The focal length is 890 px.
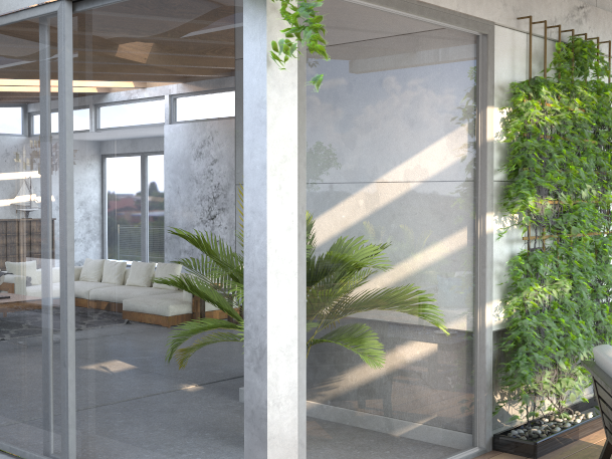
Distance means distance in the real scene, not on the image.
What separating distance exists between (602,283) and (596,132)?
1.09 meters

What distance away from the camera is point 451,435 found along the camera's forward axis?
5.30 m

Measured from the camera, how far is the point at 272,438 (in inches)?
160

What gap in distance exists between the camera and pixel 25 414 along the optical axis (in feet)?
17.8

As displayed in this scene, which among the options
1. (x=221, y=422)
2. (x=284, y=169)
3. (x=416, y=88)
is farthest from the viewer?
(x=416, y=88)

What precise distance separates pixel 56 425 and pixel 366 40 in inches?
111

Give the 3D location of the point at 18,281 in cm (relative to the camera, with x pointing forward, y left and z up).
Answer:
(545, 177, -32)

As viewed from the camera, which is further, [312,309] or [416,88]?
[416,88]

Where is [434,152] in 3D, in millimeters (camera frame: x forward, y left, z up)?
(5104, -734, 442)

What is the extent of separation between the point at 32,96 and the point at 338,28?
1.99m

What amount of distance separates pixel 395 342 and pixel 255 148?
1.47 meters

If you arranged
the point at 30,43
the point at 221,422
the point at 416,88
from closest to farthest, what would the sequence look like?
the point at 221,422 → the point at 416,88 → the point at 30,43

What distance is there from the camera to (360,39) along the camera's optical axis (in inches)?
180

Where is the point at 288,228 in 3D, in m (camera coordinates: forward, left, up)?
(4.12, 0.08, 0.00)

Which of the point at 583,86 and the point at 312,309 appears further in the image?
the point at 583,86

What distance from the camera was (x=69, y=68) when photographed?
16.6 feet

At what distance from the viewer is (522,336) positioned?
562cm

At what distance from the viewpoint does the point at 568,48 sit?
5737 millimetres

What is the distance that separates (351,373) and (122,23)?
2.24m

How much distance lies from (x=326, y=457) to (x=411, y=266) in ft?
3.83

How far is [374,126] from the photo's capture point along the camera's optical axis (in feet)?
15.3

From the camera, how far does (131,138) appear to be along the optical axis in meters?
4.80

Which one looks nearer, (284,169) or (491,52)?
(284,169)
